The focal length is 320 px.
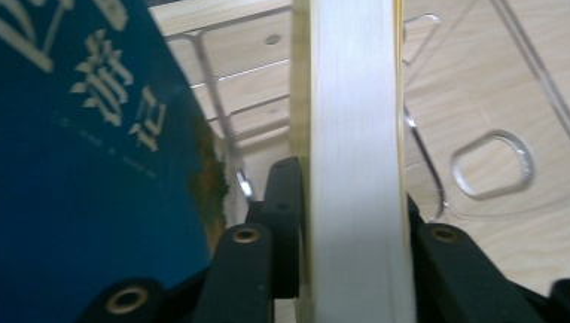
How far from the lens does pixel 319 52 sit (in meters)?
0.081

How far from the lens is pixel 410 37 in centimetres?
33.3

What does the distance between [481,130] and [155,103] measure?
0.304 meters

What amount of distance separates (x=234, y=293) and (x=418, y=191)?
268 mm

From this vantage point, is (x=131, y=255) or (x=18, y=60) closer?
(x=18, y=60)

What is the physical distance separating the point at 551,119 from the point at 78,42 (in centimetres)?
40.6

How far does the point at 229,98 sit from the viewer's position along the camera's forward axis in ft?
0.976

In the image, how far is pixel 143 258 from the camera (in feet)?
0.407

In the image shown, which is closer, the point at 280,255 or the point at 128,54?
the point at 280,255

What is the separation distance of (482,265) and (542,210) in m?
0.313

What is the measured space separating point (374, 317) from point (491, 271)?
2.5 centimetres

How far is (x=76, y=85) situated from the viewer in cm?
8.8

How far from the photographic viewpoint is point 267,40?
316mm

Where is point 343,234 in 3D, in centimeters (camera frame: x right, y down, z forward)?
(1.3, 1.7, 7.3)

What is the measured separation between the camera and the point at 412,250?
0.248ft

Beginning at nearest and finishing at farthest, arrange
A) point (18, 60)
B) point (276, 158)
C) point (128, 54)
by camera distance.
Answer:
point (18, 60), point (128, 54), point (276, 158)

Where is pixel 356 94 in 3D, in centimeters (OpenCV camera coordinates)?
(1.8, -1.6, 7.9)

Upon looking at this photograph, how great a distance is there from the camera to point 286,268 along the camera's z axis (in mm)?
74

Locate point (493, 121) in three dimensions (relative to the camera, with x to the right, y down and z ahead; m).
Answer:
(0.210, -0.040, 0.316)

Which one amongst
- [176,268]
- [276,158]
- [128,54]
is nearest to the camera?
[128,54]

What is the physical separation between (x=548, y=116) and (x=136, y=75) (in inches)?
15.18

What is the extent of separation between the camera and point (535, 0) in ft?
1.186

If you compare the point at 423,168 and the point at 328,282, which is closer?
the point at 328,282
